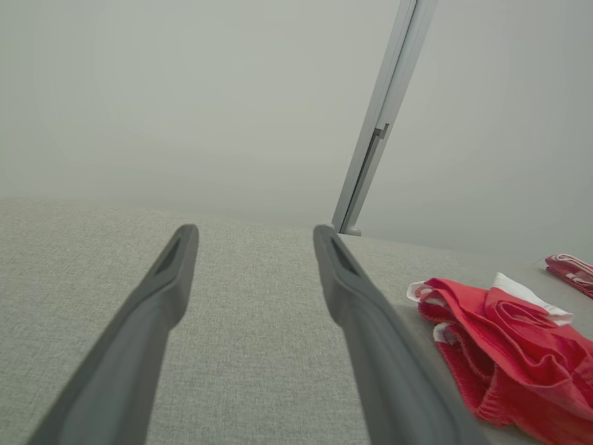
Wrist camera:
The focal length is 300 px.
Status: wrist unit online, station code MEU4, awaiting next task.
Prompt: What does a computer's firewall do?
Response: It filters network traffic.

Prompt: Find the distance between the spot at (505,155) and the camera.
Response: 762 mm

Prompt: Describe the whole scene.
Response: Two dark gripper fingers reach over a flat, grey textured surface. A crumpled red cloth with white parts lies on the right, with another red and white item behind it near the edge of the view. A plain pale wall or panel fills the background, with a slanted metallic post in front of it.

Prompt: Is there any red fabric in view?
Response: Yes, on the right.

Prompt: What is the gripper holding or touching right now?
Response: The gripper is open and isn't holding anything.

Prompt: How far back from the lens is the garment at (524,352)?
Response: 224 mm

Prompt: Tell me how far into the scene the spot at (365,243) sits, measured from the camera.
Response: 463 mm

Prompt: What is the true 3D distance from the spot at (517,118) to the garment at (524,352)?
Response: 688 mm

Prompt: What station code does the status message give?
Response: The station code is MEU4.

